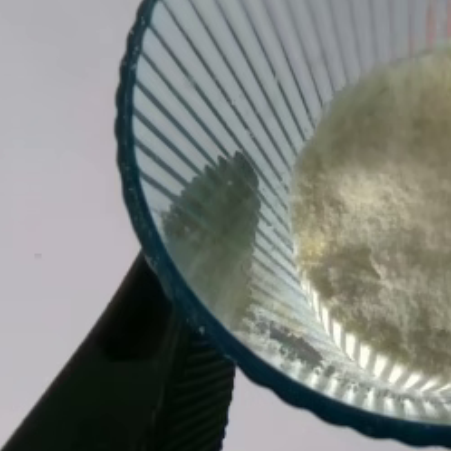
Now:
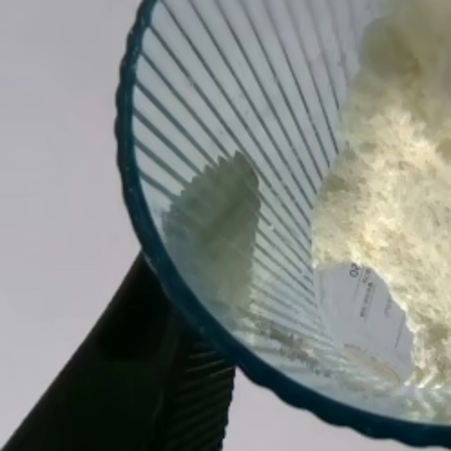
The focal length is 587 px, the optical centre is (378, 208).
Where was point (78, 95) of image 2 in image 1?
[35, 86]
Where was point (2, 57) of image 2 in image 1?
out of view
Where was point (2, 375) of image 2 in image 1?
out of view
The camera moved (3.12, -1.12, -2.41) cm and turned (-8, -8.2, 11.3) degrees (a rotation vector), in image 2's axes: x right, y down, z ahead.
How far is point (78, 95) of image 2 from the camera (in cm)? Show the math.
In image 1: (35, 86)
Lens distortion: small
Corrected for the turn = (35, 86) rotated by (8, 8.2, -11.3) degrees = (107, 70)
Disparity in x = 107 - 78 = 29 px
Pixels from centre = 107 - 378 = -271 px
Depth = (focal length * move right - pixels from centre * move ahead) / disparity = (587 * 3.12 - (-271) * (-2.41)) / 29 = (1831.44 - 653.11) / 29 = 1178.33 / 29 = 40.6 cm
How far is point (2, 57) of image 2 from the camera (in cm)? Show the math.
In image 1: out of view, so can't triangulate
Estimated depth: about 40.4 cm
